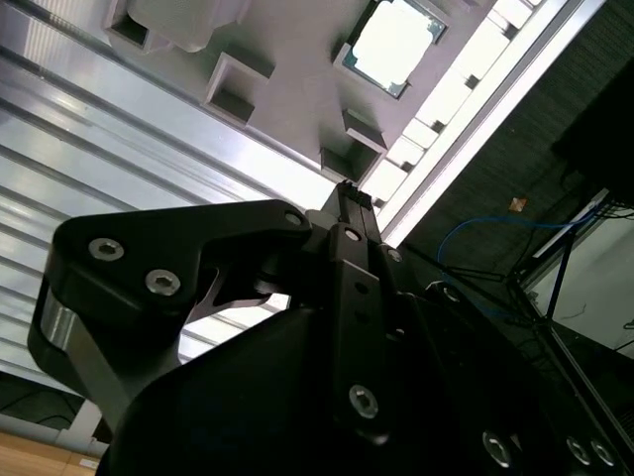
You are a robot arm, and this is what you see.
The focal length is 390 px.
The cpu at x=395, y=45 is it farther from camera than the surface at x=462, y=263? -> no
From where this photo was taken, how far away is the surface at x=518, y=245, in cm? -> approximately 129.4 cm
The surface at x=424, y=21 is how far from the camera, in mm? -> approximately 253 mm
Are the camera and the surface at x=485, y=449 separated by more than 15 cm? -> no
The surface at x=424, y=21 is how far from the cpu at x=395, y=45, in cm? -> approximately 2.3 cm
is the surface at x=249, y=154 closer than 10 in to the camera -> no
